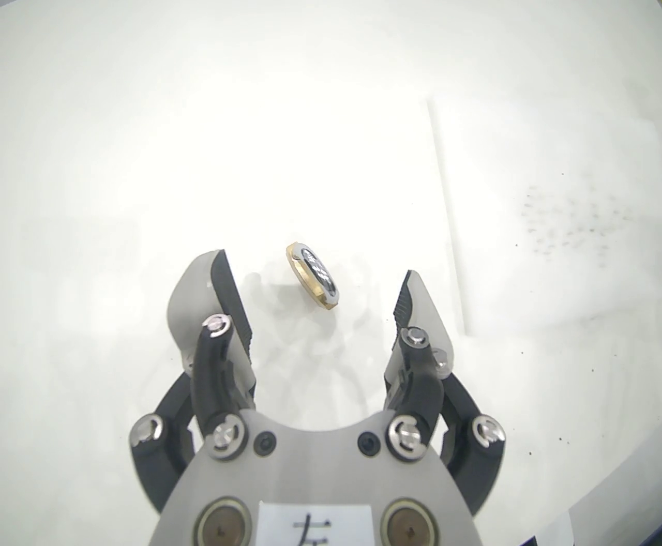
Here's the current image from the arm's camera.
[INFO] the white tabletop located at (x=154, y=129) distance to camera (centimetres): 17
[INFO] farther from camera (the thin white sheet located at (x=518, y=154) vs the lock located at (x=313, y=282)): thin white sheet
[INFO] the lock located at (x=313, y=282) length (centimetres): 4
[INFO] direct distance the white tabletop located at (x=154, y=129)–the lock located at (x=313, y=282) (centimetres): 16
